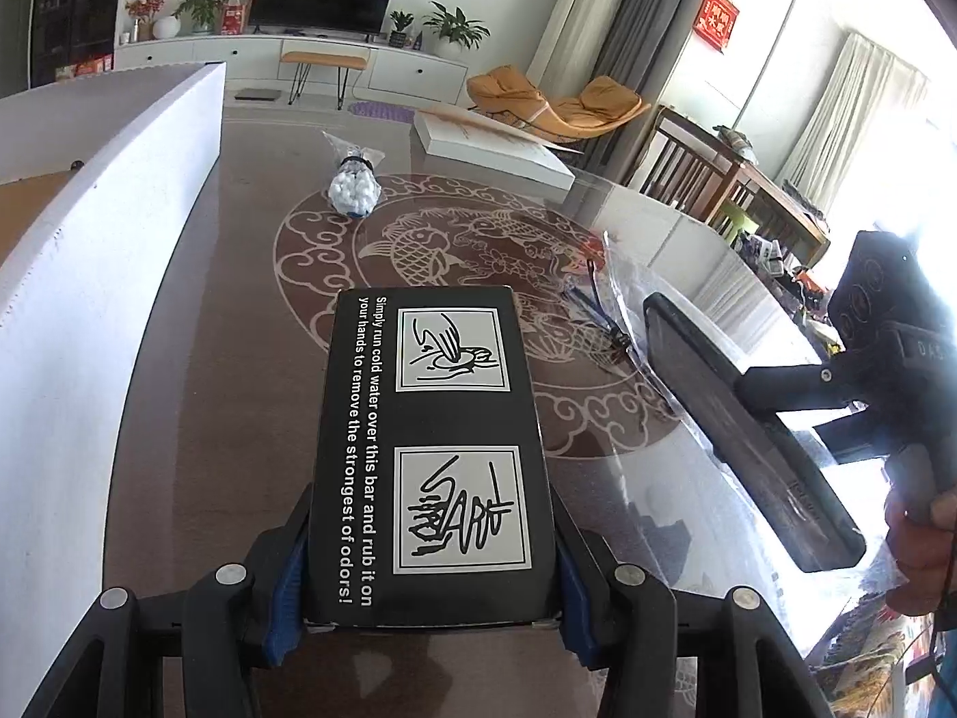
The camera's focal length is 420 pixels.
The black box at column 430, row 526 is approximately 0.056 meters in width.
